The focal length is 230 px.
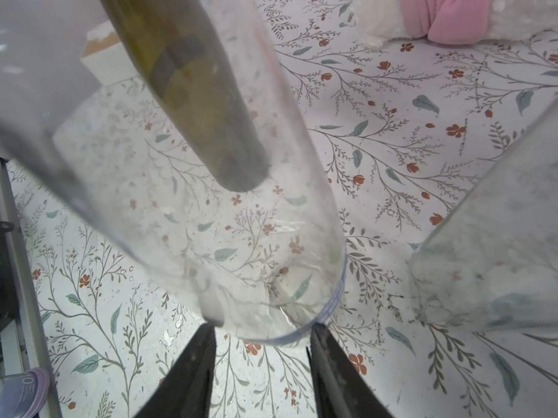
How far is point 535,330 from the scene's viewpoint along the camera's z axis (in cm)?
18.4

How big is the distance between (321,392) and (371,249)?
0.163 m

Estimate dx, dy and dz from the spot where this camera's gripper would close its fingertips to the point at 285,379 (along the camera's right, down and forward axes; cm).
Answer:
(1.1, 8.5, 10.5)

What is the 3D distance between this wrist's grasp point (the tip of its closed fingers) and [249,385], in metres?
0.144

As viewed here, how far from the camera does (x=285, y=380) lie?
0.200m

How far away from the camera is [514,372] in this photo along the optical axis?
178 millimetres

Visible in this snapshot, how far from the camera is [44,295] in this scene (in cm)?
28.9

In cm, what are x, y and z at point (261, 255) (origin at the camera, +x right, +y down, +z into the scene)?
(-1.7, 3.9, 21.5)

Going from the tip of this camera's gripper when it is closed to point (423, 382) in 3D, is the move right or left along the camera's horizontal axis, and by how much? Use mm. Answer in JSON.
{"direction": "right", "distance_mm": 113}

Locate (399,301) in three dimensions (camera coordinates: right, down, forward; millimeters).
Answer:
(101, 73, 208)

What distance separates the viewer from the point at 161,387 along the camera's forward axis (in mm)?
63

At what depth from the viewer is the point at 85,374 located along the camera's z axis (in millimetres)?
236

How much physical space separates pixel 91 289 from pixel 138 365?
0.116 meters

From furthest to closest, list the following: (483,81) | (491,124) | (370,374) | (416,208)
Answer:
1. (483,81)
2. (491,124)
3. (416,208)
4. (370,374)

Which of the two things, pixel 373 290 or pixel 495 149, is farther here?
pixel 495 149

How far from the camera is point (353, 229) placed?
0.242 metres

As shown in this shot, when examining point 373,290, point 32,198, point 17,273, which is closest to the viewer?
point 373,290

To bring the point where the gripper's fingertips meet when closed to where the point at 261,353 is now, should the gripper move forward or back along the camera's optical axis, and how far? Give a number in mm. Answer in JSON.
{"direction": "forward", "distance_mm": 116}

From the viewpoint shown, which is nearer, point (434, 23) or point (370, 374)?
point (370, 374)

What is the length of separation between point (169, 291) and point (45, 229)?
26.4 cm

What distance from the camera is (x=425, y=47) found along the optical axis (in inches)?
12.63

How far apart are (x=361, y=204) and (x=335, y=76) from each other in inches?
7.54

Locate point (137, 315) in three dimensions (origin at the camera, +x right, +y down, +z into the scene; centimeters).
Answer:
(-15.8, 11.0, 25.1)

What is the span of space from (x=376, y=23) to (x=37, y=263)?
0.558 m

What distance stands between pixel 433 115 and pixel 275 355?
29.0cm

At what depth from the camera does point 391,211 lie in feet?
0.791

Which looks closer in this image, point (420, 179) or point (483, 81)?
point (420, 179)
